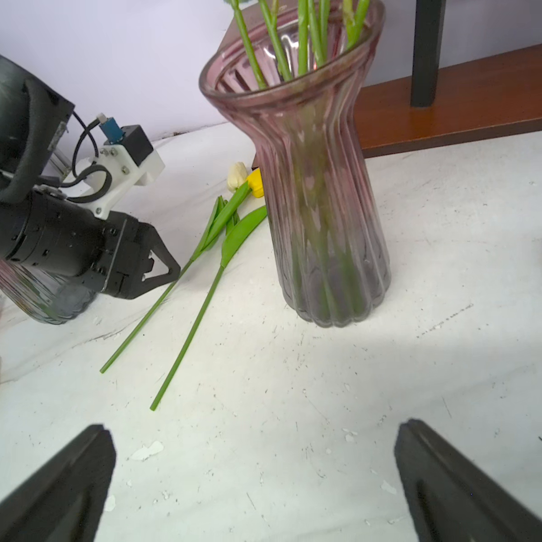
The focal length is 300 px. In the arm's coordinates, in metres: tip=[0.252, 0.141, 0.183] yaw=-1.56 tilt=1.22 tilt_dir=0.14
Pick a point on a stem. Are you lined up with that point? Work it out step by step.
Stem: pixel (212, 288)
Spot straight below the gripper: (335, 505)
Gap right in the picture ≈ -0.109 m
Gap up in the picture ≈ 0.198 m
Picture right, in the arm's axes = (cos(yaw), sin(yaw)) = (cos(-1.56), sin(-1.56)) = (0.011, -1.000)
Picture up, in the arm's axes = (-sin(yaw), cos(yaw)) = (1.000, 0.011)
Move = gap right × picture right + gap up × picture up = -0.109 × (0.011, -1.000) + 0.198 × (1.000, 0.011) = (0.197, 0.111) m
Goal = tip + move = (0.252, 0.141) + (0.197, 0.111) = (0.449, 0.252) m
Distance to move = √(0.197² + 0.111²) = 0.226 m
Lined up (within 0.02 m)? 0.226 ≥ 0.02, so no
